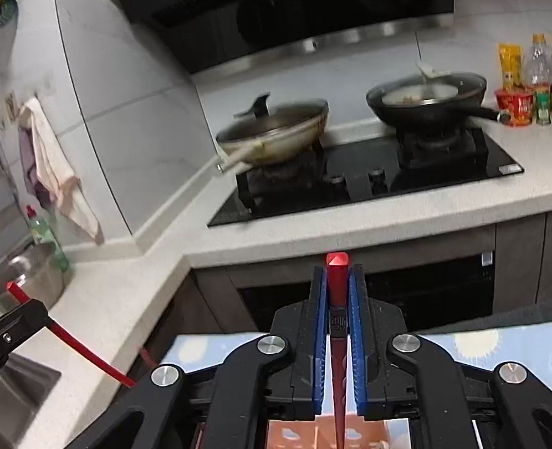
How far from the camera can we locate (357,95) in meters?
1.066

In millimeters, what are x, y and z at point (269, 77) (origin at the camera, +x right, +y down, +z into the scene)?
(-34, -501, 1108)

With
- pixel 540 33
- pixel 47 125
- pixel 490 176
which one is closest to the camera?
pixel 490 176

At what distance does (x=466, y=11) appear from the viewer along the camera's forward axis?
82.3cm

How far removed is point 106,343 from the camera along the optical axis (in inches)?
21.99

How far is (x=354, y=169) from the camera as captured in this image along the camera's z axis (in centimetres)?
87.8

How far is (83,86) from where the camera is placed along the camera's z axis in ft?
2.230

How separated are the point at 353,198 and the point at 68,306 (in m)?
0.740

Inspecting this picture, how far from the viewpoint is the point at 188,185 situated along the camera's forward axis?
1.067 m

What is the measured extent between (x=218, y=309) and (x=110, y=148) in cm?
48.1

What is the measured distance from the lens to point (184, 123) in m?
1.101

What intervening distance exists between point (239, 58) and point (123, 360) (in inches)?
36.47

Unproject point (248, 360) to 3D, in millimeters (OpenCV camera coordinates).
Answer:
(-7, 31, 75)

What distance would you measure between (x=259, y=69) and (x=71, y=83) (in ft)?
2.169

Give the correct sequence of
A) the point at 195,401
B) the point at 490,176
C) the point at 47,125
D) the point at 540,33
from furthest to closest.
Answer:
the point at 540,33, the point at 47,125, the point at 490,176, the point at 195,401

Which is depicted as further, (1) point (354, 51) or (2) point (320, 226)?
(1) point (354, 51)

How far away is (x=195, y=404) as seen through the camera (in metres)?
0.068

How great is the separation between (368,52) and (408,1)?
23.2 centimetres

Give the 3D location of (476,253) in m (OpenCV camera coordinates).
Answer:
(0.411, 0.068, 0.626)

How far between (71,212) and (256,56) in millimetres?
732

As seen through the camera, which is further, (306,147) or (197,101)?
(197,101)

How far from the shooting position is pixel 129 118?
2.756 feet

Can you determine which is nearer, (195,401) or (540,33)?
(195,401)
